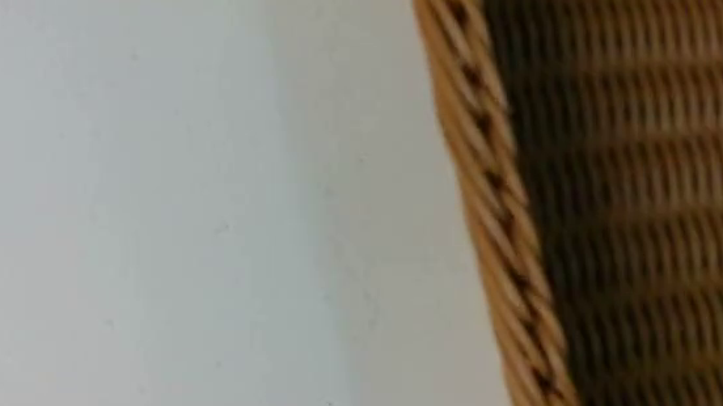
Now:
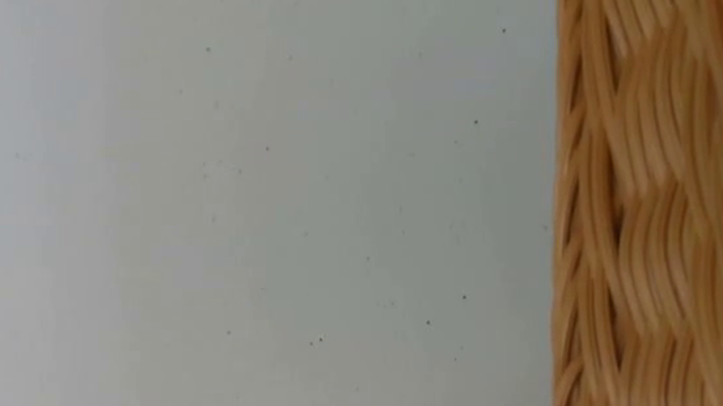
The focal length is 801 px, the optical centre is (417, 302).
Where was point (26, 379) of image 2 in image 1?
out of view
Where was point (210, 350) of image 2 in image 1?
[119, 245]
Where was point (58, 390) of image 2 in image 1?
out of view
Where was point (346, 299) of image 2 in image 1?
[241, 177]
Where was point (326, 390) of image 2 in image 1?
[238, 264]
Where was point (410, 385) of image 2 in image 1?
[320, 246]
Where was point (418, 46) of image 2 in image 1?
out of view
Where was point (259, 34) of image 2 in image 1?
out of view
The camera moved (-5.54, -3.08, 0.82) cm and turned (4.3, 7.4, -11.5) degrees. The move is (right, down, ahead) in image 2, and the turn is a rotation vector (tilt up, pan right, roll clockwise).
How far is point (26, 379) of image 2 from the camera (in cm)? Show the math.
Same point in image 1: out of view, so can't triangulate
Depth ~ 19.0 cm
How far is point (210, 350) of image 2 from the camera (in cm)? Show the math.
Same point in image 1: (119, 245)
Lens distortion: small
Without the rotation = (119, 245) rotated by (-4.3, -7.4, 11.5) degrees = (10, 231)
Shift in x = 10 - 210 = -200 px
Pixels from centre = 10 - 417 = -407 px
Depth = (focal length * move right - pixels from centre * move ahead) / shift = (801 * (-5.54) - (-407) * 0.82) / (-200) = (-4437.54 - (-333.74)) / (-200) = -4103.8 / (-200) = 20.5 cm
